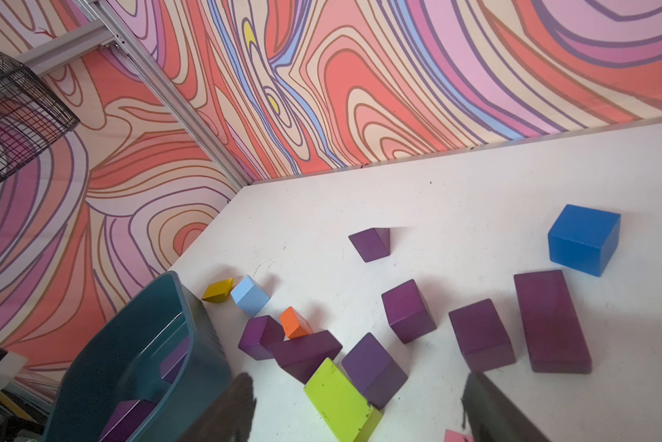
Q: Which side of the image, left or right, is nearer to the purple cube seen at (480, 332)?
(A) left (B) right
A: B
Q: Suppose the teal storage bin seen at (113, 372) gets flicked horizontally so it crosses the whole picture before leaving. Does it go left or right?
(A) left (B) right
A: B
